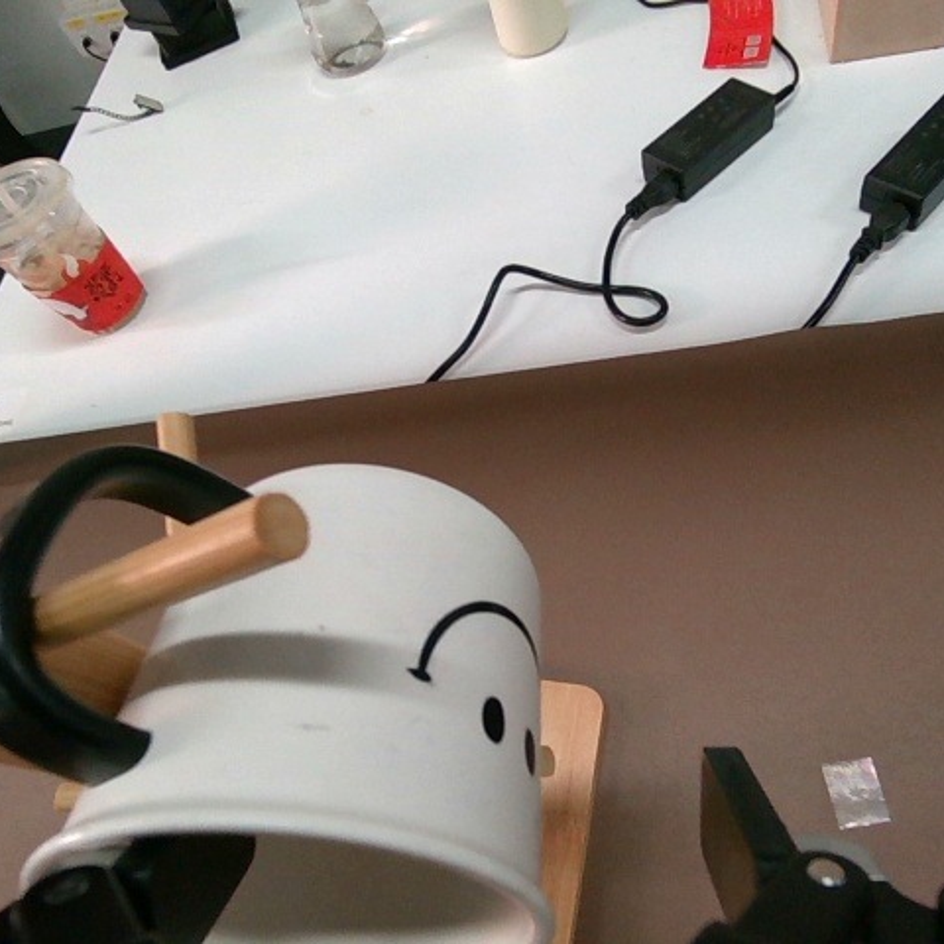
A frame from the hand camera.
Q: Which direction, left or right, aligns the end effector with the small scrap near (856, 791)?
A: Right.
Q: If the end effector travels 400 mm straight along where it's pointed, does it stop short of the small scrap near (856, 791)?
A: Nope.
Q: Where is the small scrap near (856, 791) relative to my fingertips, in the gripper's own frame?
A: Right: 168 mm; down: 105 mm; forward: 192 mm.
